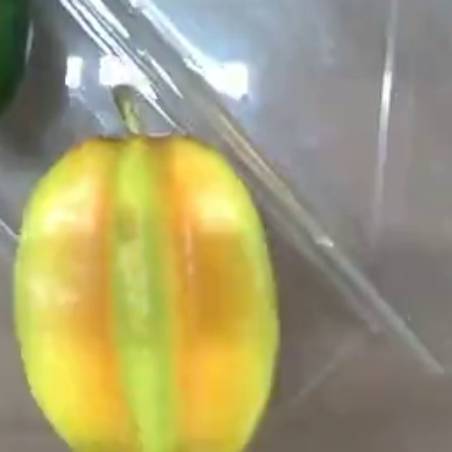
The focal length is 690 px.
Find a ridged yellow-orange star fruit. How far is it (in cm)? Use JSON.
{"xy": [147, 316], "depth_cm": 16.9}
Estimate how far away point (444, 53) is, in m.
0.252
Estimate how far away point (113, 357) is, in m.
0.175
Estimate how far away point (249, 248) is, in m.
0.184
